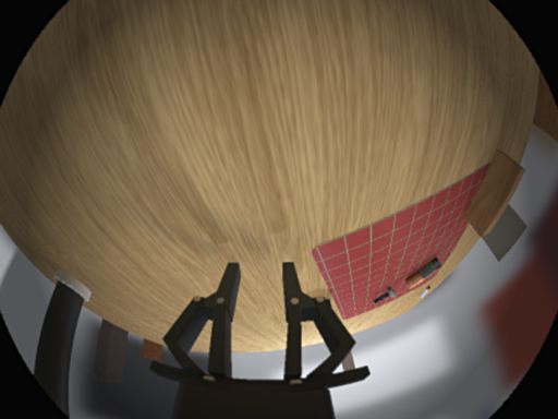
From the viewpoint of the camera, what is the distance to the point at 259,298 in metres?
0.21

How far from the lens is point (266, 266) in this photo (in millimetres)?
159

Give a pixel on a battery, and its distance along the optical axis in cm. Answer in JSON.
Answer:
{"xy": [423, 273], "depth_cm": 22.9}

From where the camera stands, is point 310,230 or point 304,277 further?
point 304,277

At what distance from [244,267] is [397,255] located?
6.98 inches

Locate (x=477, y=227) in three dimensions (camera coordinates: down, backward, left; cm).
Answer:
(2.4, -14.0, -26.3)

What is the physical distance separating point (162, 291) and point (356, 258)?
0.755ft

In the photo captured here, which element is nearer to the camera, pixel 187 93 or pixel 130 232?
pixel 187 93

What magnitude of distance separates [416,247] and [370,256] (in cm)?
7.9

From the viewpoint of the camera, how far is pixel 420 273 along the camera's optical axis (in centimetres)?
23.4

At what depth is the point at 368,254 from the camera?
0.17 meters

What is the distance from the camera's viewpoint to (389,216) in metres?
0.14

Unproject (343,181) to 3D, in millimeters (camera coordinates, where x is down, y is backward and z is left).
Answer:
(-17, -109, -40)

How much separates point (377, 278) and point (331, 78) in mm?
250

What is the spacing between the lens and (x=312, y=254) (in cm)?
15.5

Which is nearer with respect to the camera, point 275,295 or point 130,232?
point 130,232

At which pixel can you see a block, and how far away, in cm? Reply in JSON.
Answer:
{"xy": [481, 198], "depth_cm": 13.2}

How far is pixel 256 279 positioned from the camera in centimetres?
17.4

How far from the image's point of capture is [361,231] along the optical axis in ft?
0.47
